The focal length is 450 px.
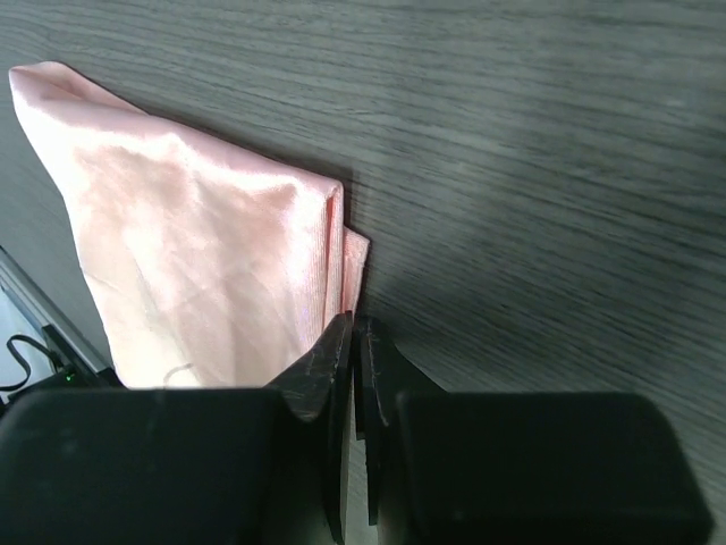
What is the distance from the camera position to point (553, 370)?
0.115 m

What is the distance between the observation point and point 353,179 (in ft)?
0.446

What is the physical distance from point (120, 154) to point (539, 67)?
0.189 metres

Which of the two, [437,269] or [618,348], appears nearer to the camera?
[618,348]

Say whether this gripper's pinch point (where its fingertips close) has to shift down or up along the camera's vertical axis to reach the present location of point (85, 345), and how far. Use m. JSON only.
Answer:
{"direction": "down", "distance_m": 0.058}

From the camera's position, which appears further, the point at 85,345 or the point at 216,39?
the point at 85,345

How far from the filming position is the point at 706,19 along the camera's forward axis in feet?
0.240

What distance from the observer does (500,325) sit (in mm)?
120

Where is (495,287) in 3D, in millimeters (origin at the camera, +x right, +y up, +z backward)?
(34, -4, -117)

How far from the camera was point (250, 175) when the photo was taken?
15.5 cm

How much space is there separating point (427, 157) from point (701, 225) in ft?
0.202

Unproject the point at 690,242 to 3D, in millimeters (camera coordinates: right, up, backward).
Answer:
(63, 6, -85)

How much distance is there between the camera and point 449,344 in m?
0.134

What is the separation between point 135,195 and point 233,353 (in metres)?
0.093

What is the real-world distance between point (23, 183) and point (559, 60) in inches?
17.62

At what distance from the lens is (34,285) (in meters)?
0.507

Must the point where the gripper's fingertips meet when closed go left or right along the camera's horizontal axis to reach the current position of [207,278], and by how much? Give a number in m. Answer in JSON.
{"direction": "left", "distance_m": 0.072}

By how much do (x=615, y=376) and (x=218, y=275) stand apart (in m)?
0.162

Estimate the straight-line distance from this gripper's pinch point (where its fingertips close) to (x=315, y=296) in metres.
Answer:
0.020

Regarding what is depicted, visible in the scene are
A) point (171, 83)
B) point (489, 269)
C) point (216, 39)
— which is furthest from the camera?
point (171, 83)

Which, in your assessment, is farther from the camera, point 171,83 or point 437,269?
point 171,83

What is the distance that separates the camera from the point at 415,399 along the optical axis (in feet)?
0.128

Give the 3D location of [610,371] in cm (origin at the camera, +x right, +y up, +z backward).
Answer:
(5.8, -2.4, -10.5)

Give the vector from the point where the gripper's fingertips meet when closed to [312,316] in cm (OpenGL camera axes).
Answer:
(-1.7, 0.2, -1.6)

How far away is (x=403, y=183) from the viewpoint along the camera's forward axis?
124mm

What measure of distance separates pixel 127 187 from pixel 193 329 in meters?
0.080

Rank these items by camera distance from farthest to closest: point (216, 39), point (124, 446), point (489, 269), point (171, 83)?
point (171, 83) → point (216, 39) → point (489, 269) → point (124, 446)
